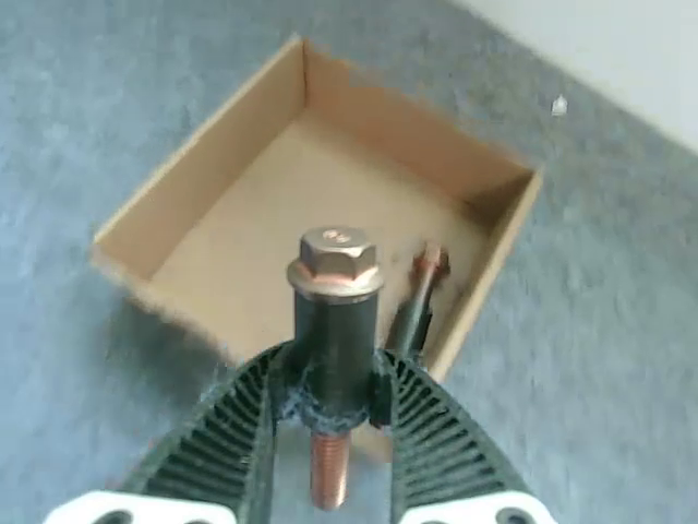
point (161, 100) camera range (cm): 30.0
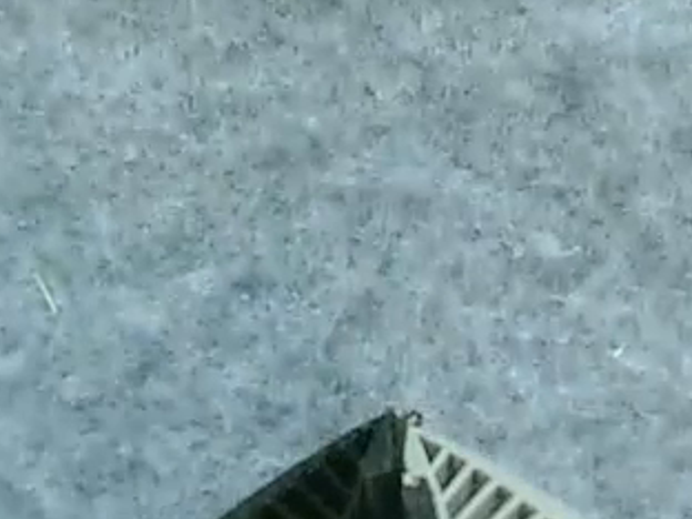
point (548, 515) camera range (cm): 10.4
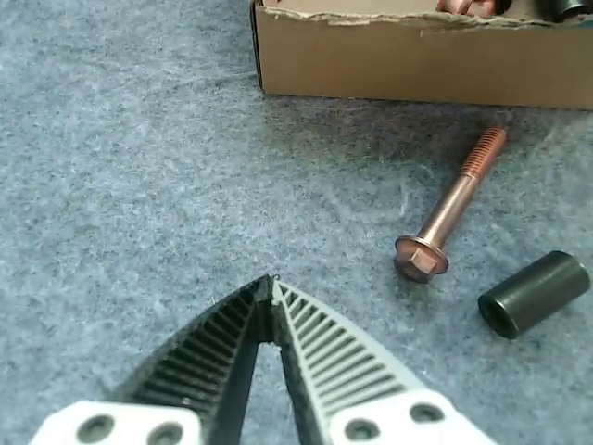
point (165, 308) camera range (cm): 15.4
